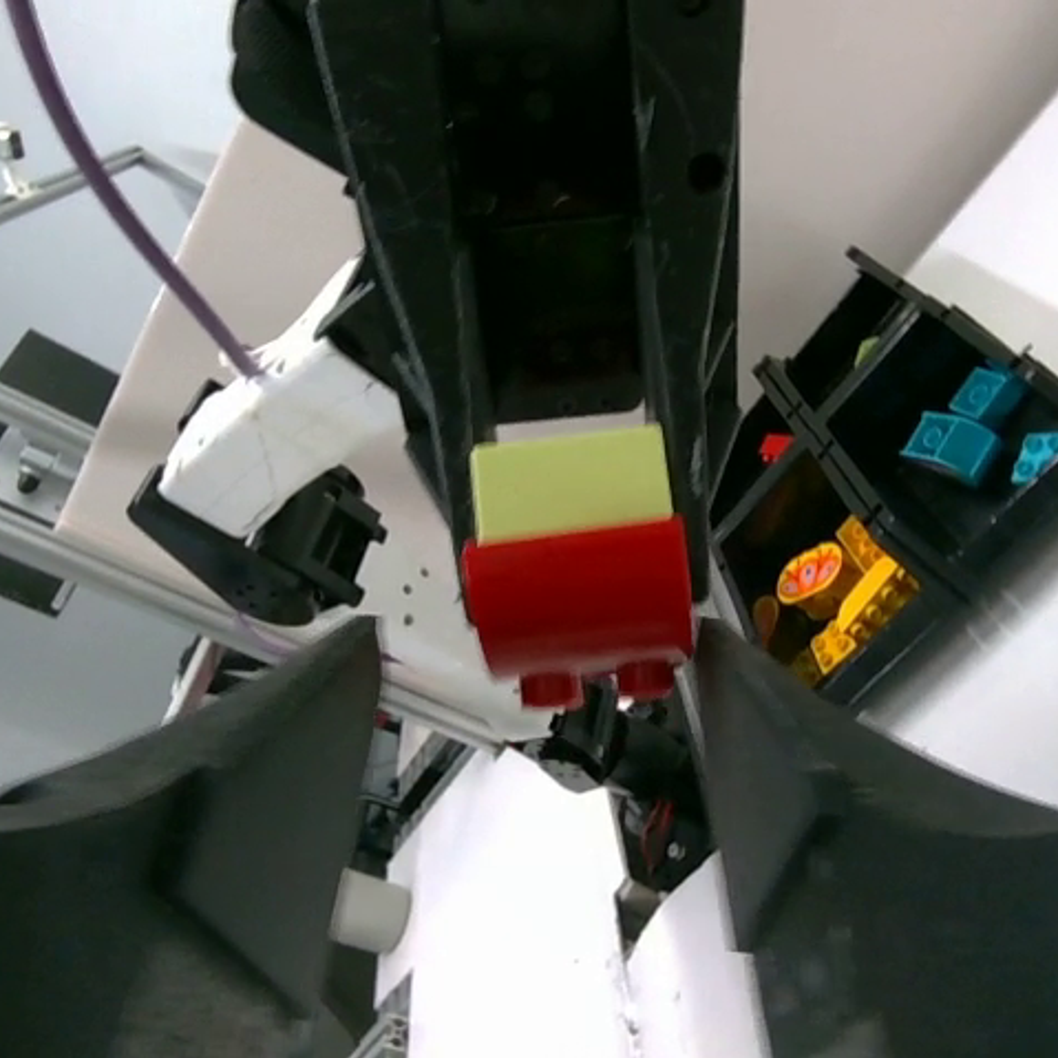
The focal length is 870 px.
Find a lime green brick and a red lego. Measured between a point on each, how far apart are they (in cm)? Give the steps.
Lime green brick: at (566, 484), depth ≈ 14.3 cm
Red lego: at (566, 608), depth ≈ 12.7 cm
Offset in the image plane ≈ 1.9 cm
Depth offset = 14.3 − 12.7 = 1.6 cm
Distance = √(offset in the image plane² + depth offset²) = √(1.9² + 1.6²) = 2.5 cm
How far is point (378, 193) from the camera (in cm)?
16.7
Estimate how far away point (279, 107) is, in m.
0.258
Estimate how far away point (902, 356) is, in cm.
60.0
